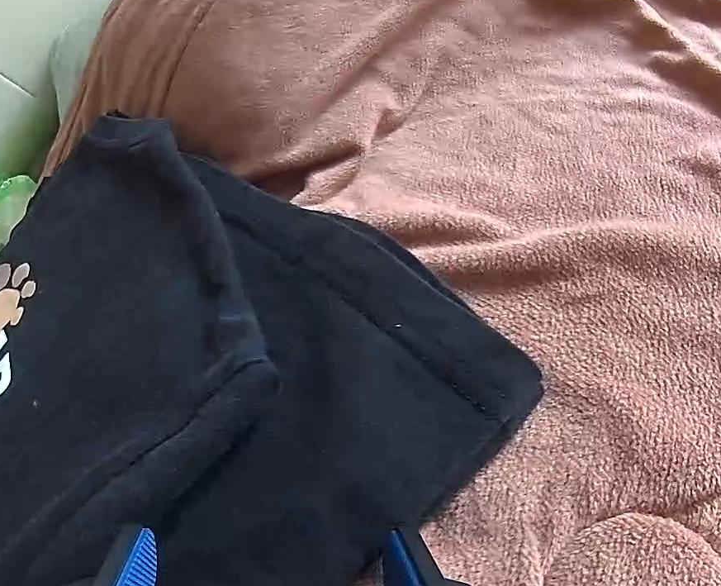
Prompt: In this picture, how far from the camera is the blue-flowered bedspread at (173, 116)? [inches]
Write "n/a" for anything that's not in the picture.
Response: n/a

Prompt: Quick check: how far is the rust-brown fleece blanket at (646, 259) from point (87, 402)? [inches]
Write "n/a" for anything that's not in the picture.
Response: approx. 8.1 inches

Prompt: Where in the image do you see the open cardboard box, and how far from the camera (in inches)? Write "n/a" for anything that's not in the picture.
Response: n/a

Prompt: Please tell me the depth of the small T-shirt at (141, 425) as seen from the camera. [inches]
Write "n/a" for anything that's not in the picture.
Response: approx. 6.1 inches

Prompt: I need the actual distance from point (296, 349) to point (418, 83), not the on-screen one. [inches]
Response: approx. 6.6 inches

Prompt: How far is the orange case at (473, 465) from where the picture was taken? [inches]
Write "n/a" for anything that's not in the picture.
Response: n/a

